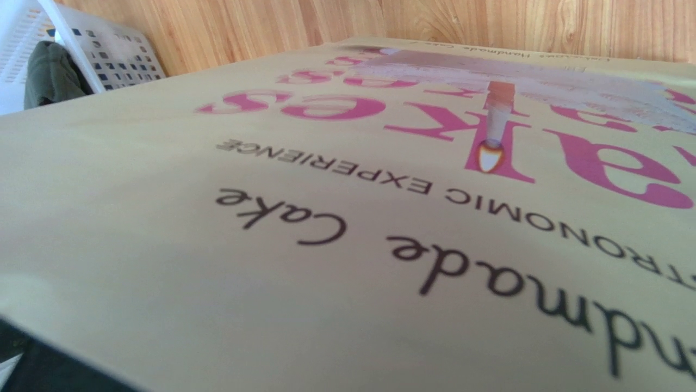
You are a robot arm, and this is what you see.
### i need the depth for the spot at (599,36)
about 0.224 m

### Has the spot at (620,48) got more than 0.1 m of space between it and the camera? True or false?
true

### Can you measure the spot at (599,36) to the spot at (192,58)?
about 0.370 m

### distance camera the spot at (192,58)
about 0.380 m

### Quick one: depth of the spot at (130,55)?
about 0.359 m

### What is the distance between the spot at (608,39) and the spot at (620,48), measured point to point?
about 0.009 m

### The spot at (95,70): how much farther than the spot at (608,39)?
about 0.080 m

